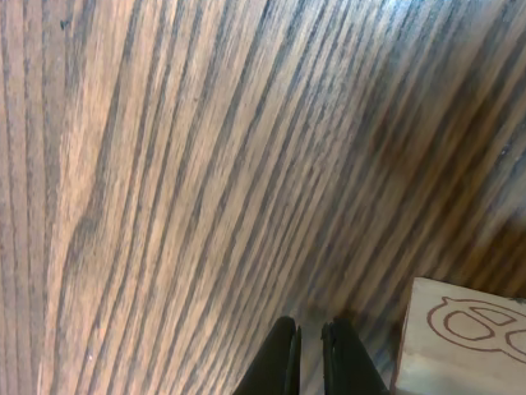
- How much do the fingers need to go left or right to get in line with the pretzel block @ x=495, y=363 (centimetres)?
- right: 2.9 centimeters
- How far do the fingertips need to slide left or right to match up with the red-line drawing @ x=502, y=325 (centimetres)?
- right: 3.5 centimeters
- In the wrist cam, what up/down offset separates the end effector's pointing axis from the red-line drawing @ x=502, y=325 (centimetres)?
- up: 2.0 centimeters
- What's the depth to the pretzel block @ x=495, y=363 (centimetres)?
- around 6.3 centimeters
